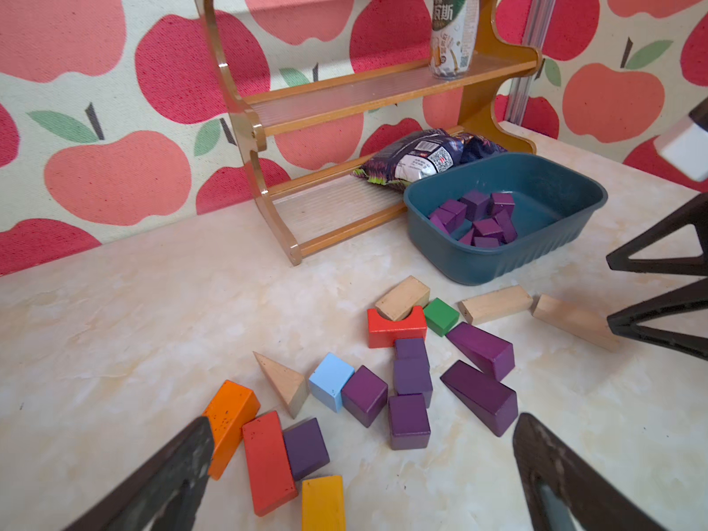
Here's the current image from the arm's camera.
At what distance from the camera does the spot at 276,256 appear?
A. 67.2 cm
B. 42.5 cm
B

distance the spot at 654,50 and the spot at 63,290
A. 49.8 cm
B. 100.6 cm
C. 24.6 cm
B

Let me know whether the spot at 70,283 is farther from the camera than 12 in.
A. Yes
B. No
A

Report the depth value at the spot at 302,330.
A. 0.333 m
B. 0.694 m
A

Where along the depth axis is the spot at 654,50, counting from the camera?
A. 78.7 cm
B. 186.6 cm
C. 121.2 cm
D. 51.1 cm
D

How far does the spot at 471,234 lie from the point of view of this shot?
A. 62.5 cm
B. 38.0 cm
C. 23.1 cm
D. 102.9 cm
B

